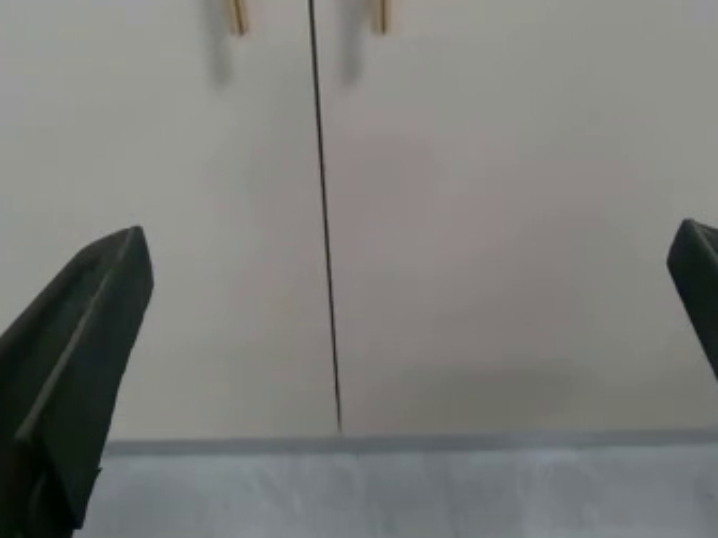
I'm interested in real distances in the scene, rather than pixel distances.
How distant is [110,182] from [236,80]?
12.0 centimetres

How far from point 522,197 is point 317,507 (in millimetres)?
449

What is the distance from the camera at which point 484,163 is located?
1.564 ft

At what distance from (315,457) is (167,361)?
245 millimetres

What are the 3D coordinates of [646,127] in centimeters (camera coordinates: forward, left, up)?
(46.1, -18.5, 9.2)

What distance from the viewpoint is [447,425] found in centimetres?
71.3

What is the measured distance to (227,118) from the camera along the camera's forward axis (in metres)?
0.445

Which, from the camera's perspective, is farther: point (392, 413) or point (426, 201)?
point (392, 413)

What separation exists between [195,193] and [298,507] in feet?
1.414

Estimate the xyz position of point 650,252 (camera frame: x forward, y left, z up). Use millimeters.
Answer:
(541, -221, 12)

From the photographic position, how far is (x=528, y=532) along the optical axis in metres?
0.749

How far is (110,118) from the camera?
44.2 cm

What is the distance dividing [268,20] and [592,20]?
186mm

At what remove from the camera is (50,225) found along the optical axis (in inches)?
19.75

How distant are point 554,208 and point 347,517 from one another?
0.435 metres

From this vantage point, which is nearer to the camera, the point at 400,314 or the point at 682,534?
the point at 400,314

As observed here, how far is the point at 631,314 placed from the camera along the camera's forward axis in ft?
1.943

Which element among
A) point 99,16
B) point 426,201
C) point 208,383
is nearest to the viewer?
point 99,16

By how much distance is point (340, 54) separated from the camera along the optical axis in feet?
1.365

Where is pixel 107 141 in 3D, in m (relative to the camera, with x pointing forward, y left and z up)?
(0.454, 0.162, 0.081)

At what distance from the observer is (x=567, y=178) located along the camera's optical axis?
1.602ft

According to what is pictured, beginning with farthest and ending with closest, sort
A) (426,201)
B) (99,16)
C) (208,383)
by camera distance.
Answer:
(208,383), (426,201), (99,16)

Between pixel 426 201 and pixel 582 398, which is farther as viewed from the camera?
pixel 582 398
